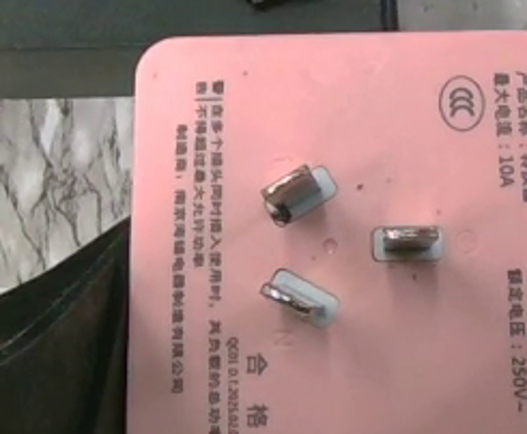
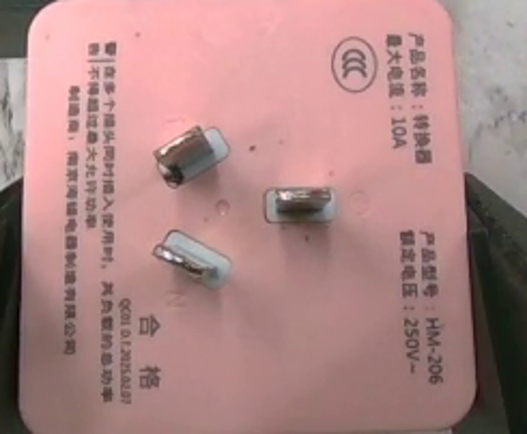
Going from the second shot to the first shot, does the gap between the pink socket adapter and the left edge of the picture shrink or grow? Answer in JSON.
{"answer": "grow"}
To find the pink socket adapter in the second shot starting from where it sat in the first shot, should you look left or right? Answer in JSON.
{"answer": "left"}
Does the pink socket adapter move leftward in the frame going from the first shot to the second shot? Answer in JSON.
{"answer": "yes"}
